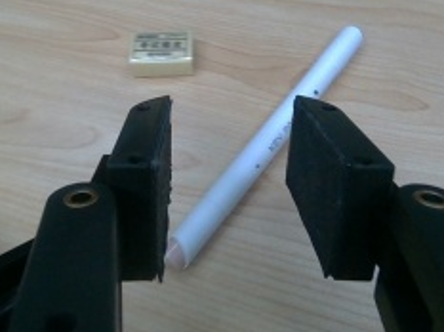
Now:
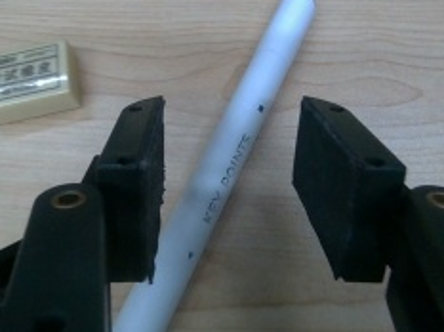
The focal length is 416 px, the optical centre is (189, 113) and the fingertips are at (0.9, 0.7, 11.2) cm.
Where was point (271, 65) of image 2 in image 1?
[325, 72]
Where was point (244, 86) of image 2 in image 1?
[304, 82]
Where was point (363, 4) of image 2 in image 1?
[397, 45]
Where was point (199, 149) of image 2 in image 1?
[268, 115]
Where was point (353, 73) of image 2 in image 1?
[382, 86]
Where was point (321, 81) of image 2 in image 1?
[359, 87]
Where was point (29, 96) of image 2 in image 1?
[164, 60]
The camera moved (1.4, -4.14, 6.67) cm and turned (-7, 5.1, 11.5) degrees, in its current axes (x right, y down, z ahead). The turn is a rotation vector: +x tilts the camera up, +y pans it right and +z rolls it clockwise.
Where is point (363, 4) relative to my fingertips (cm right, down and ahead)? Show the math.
Same point in image 1: (397, 45)
Lens distortion: small
With the camera's turn undone = (397, 45) rotated by (7, -5.1, -11.5) degrees = (336, -41)
Disparity in y = -41 − 4 = -45 px
Pixels from centre = -41 − 113 = -154 px
Depth = (focal length × move down − pixels from centre × move ahead) ÷ disparity = (416 × (-4.14) − (-154) × 6.67) ÷ (-45) = (-1722.24 − (-1027.18)) ÷ (-45) = -695.06 ÷ (-45) = 15.4 cm
Right of the camera = (x − centre x) × depth ÷ focal length = (363 − 189) × 15.4 ÷ 416 = 6.4 cm
Down from the camera = (y − centre y) × depth ÷ focal length = (4 − 113) × 15.4 ÷ 416 = -4.0 cm
Offset = (right, down, depth) − fingertips = (6.4, -4.0, 15.4) − (0.9, 0.7, 11.2) = (5.5, -4.7, 4.2) cm
Would the fingertips close on that exact spot? no
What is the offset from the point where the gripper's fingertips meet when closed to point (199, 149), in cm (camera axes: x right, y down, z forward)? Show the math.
Same point in image 1: (268, 115)
Lens distortion: small
With the camera's turn undone = (268, 115) rotated by (7, -5.1, -11.5) degrees = (225, 52)
Disparity in y = 52 − 149 = -97 px
Pixels from centre = 52 − 113 = -61 px
Depth = (focal length × move down − pixels from centre × move ahead) ÷ disparity = (416 × (-4.14) − (-61) × 6.67) ÷ (-97) = (-1722.24 − (-406.87)) ÷ (-97) = -1315.37 ÷ (-97) = 13.6 cm
Right of the camera = (x − centre x) × depth ÷ focal length = (199 − 189) × 13.6 ÷ 416 = 0.3 cm
Down from the camera = (y − centre y) × depth ÷ focal length = (149 − 113) × 13.6 ÷ 416 = 1.2 cm
Offset = (right, down, depth) − fingertips = (0.3, 1.2, 13.6) − (0.9, 0.7, 11.2) = (-0.6, 0.5, 2.4) cm
Would the fingertips close on that exact spot? no
